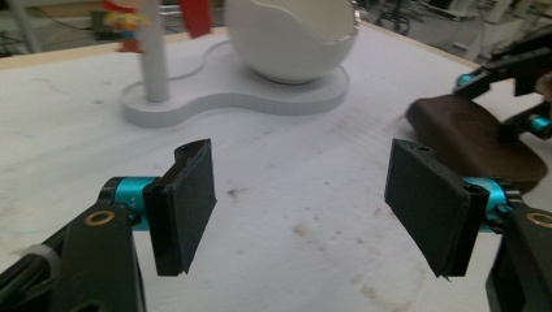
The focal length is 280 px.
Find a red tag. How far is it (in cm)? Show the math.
Pixel: (199, 14)
Edges: (183, 19), (209, 16)
Size in the image = √((209 − 183)² + (19 − 16)²) = 26 px
Physical size ≈ 1.8 cm
Depth = focal length × physical size / size in the image = 280 × 1.8 / 26 = 19.4 cm
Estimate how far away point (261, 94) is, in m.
0.272
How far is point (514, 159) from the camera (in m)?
0.228
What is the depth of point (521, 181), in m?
0.214
